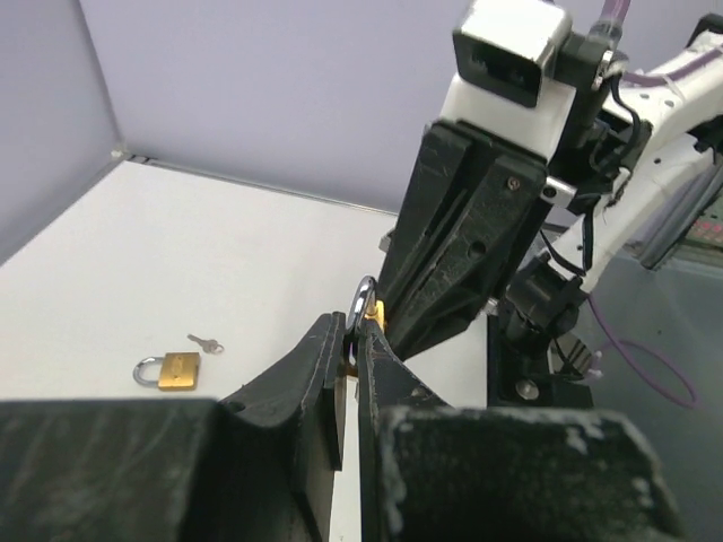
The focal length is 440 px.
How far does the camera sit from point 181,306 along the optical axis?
0.610m

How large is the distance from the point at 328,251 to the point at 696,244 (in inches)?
28.46

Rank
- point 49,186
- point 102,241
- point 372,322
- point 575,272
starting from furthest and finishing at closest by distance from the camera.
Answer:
point 49,186 > point 102,241 > point 575,272 > point 372,322

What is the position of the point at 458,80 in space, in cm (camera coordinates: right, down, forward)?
(4.4, -9.4, 21.2)

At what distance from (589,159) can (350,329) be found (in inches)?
9.52

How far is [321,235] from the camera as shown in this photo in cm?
75.3

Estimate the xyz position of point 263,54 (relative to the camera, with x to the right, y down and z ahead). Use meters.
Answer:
(-0.166, -0.357, 0.709)

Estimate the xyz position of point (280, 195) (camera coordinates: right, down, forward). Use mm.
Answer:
(-159, -147, 820)

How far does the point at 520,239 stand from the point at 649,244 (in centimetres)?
69.5

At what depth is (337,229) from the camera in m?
0.768

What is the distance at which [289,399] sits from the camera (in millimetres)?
79

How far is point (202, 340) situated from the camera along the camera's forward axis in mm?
574

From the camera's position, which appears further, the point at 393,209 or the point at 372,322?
the point at 393,209

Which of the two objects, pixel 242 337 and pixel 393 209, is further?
pixel 393 209

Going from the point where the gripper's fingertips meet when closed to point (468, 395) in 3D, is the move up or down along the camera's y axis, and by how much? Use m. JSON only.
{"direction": "down", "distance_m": 0.137}

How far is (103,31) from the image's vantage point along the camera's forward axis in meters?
0.732

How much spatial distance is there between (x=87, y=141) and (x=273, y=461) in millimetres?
934

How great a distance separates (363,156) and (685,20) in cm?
49.7

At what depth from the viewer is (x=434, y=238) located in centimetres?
21.5

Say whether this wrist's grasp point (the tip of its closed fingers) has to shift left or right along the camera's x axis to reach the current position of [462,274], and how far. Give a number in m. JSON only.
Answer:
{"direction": "right", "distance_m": 0.050}

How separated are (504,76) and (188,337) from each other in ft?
1.684

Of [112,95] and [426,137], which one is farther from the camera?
[112,95]

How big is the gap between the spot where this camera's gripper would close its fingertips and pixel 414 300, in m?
0.067

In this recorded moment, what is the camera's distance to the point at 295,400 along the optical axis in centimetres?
7.8

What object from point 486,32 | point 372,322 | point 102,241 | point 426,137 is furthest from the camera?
point 102,241

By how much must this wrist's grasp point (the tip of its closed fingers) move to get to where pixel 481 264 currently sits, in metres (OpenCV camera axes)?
(0.060, -0.021, 0.064)

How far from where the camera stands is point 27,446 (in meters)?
0.033
